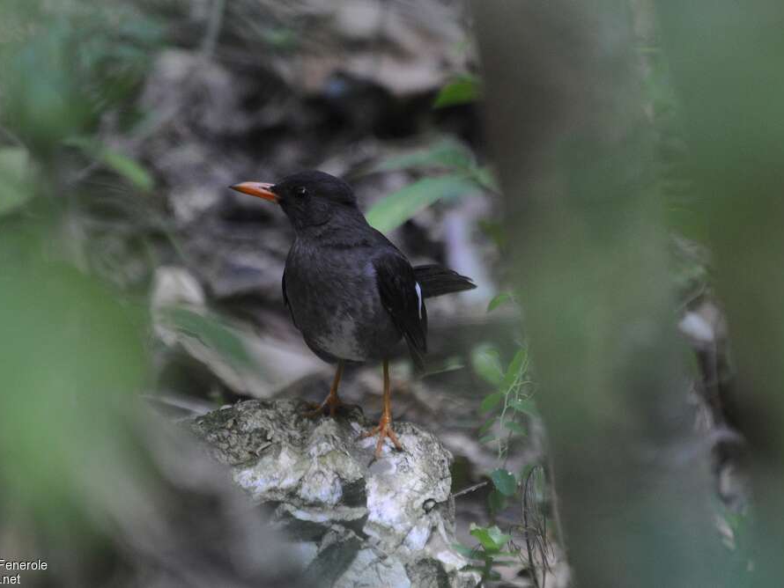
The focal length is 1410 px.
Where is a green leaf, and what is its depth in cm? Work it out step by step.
Location: (416, 199)
Opposite edges: (367, 220), (468, 178)
Size in pixels = √((468 - 367)² + (220 - 178)²) = 109 px
Real size ≈ 5.9 cm
Distance from the camera = focal length · real size / size in pixels = 1410 · 5.9 / 109 = 76.3 cm
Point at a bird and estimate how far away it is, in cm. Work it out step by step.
Location: (351, 284)
Opposite edges: (297, 173), (400, 449)
Size in pixels = √((400 - 297)² + (449 - 173)²) = 295 px
Real size ≈ 14.4 cm
Distance from the camera = focal length · real size / size in pixels = 1410 · 14.4 / 295 = 68.8 cm
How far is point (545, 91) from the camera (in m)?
0.39
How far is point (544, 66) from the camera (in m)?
0.39
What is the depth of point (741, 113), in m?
0.33
